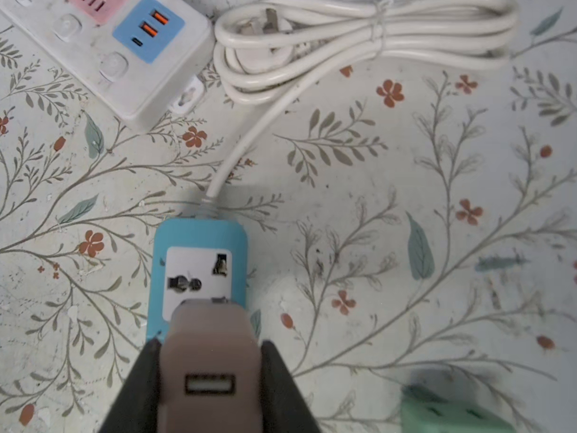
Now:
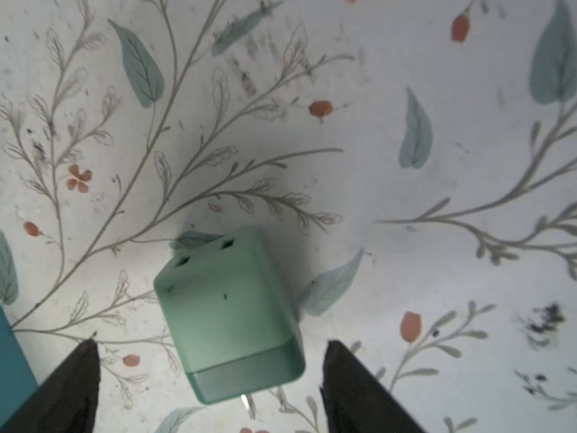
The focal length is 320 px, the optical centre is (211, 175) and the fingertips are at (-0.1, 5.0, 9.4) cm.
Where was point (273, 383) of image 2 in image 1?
out of view
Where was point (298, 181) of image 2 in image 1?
[518, 387]
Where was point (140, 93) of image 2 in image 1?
[414, 267]
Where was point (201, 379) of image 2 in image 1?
out of view
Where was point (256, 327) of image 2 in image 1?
out of view
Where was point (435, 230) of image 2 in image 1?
out of view
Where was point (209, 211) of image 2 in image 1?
[441, 376]
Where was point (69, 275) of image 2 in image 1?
[303, 373]
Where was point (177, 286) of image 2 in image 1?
out of view
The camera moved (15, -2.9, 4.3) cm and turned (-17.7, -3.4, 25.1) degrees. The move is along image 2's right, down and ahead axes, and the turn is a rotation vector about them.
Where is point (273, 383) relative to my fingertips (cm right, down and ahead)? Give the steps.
Same point in image 1: out of view, so can't triangulate
Depth by eye ≈ 10.6 cm
Right of the camera ≈ 2.1 cm
Down from the camera ≈ 6.5 cm
Offset = (right, down, depth) - fingertips = (2.1, 6.5, 10.6) - (-0.1, 5.0, 9.4) = (2.2, 1.5, 1.2) cm
If I closed now, would that point be between the fingertips? maybe
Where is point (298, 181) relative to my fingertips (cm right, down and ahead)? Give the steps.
Same point in image 1: (518, 387)
Lens distortion: small
Corrected for the turn = (518, 387) rotated by (17.7, 3.4, -25.1) degrees = (569, 135)
Disparity in x = 569 - 298 = 271 px
Pixels from centre = 569 - 211 = 358 px
Depth = (focal length * move right - pixels from centre * move ahead) / disparity = (320 * 15 - 358 * 4.3) / 271 = (4800 - 1539.4) / 271 = 3260.6 / 271 = 12.0 cm
Right of the camera = (x - centre x) * depth / focal length = (298 - 211) * 12.0 / 320 = 3.3 cm
Down from the camera = (y - centre y) * depth / focal length = (181 - 175) * 12.0 / 320 = 0.2 cm
Offset = (right, down, depth) - fingertips = (3.3, 0.2, 12.0) - (-0.1, 5.0, 9.4) = (3.4, -4.8, 2.6) cm
If I closed now, would that point be between the fingertips? no
